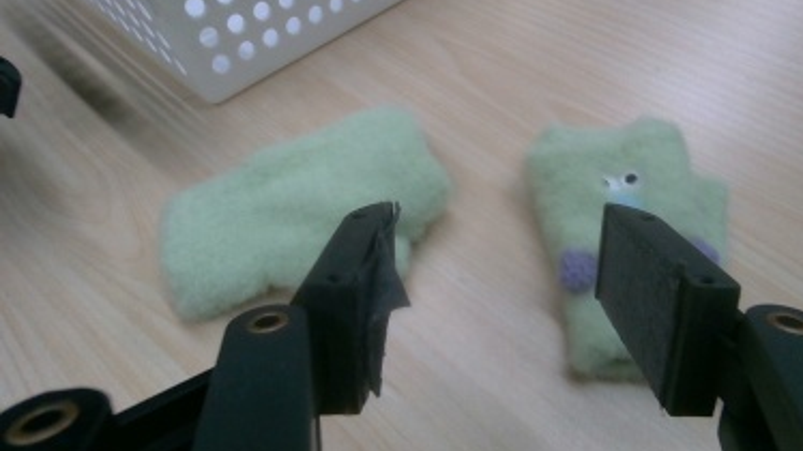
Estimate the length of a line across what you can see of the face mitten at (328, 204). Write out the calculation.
Physical size ≈ 11.5 cm
Endpoints: (161, 242), (448, 178)
Apparent size = √((448 − 161)² + (242 − 178)²) = 294 px
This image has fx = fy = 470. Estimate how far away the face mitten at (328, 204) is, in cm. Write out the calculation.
Depth = focal length × physical size ÷ apparent size = 470 × 11.5 ÷ 294 = 18.4 cm
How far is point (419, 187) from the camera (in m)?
0.191
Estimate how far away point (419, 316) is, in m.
0.181
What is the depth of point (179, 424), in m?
0.063
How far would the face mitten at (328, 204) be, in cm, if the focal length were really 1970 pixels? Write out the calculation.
Depth = focal length × physical size ÷ apparent size = 1970 × 11.5 ÷ 294 = 77.1 cm
